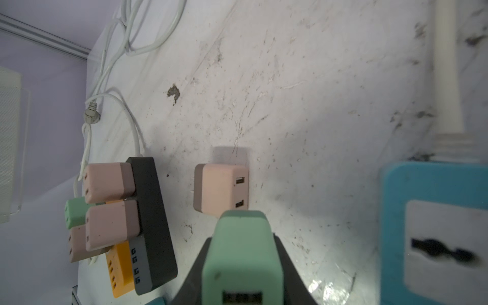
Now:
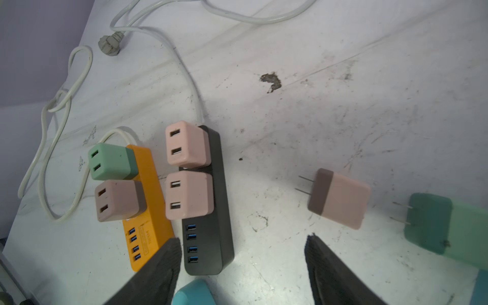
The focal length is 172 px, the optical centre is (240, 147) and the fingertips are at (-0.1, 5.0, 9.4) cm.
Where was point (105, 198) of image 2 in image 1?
[70, 243]
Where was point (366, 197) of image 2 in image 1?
[232, 182]
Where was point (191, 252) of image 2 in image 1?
[136, 274]
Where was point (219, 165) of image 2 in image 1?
[149, 187]
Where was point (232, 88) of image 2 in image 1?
[154, 112]
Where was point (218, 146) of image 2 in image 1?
[151, 169]
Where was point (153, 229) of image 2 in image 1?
[118, 259]
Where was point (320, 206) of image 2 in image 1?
[199, 205]
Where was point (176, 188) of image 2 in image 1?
[87, 223]
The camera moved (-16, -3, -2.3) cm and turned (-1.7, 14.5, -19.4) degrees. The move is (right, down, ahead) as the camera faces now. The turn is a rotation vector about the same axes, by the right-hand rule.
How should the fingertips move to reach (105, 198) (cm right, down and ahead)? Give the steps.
Same point in image 1: (70, 243)
Lens distortion: small
With the camera's turn undone = (70, 243) rotated by (1.7, -14.5, 19.4) degrees = (-80, 179)
Shift in x = -80 − 105 = -185 px
Pixels from centre = -80 − 240 = -320 px
Depth = (focal length × move right − pixels from centre × move ahead) ÷ shift = (172 × (-16) − (-320) × (-2.3)) ÷ (-185) = (-2752 − 736) ÷ (-185) = -3488 ÷ (-185) = 18.9 cm
Right of the camera ≈ -14.9 cm
Down from the camera ≈ 5.2 cm
From the fingertips = (right, down, depth) − fingertips = (-14.9, 5.2, 18.9) − (-0.1, 5.0, 9.4) = (-14.8, 0.2, 9.5) cm
Between the fingers? no
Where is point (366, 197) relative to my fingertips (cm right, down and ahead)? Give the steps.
Same point in image 1: (232, 182)
Lens distortion: small
With the camera's turn undone = (232, 182) rotated by (1.7, -14.5, 19.4) degrees = (177, 166)
Shift in x = 177 − 366 = -189 px
Pixels from centre = 177 − 240 = -63 px
Depth = (focal length × move right − pixels from centre × move ahead) ÷ shift = (172 × (-16) − (-63) × (-2.3)) ÷ (-189) = (-2752 − 144.9) ÷ (-189) = -2896.9 ÷ (-189) = 15.3 cm
Right of the camera ≈ 11.2 cm
Down from the camera ≈ 4.2 cm
From the fingertips = (right, down, depth) − fingertips = (11.2, 4.2, 15.3) − (-0.1, 5.0, 9.4) = (11.3, -0.8, 5.9) cm
Between the fingers? no
